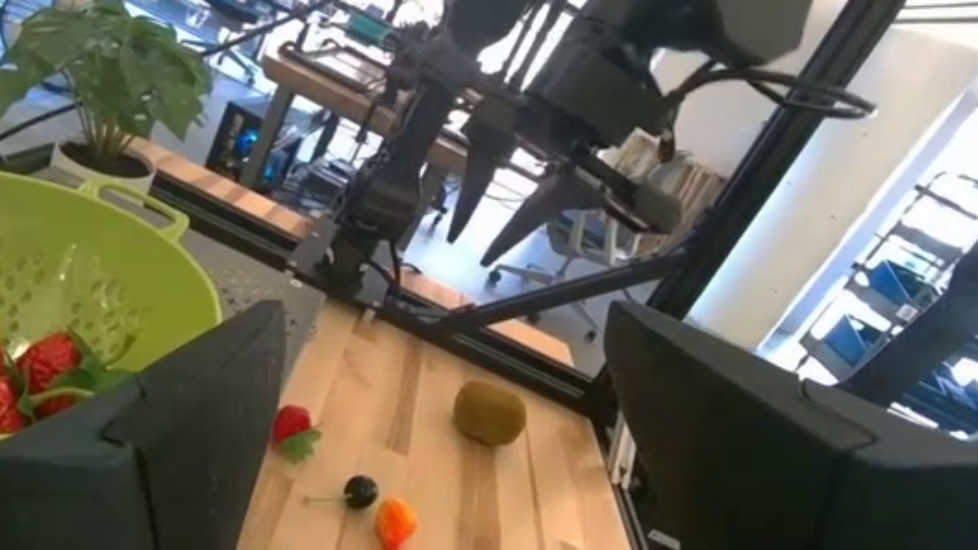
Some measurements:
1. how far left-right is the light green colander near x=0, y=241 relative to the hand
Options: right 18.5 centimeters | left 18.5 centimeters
left 18.5 centimeters
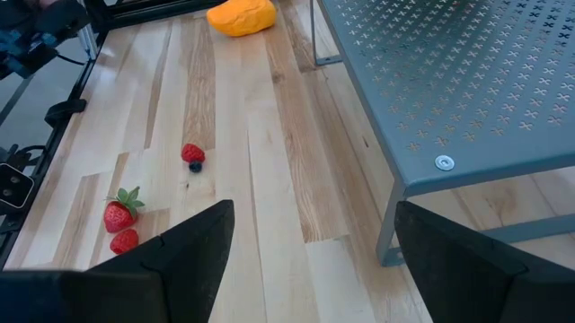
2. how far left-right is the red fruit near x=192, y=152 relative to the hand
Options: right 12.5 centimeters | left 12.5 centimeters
left 12.5 centimeters
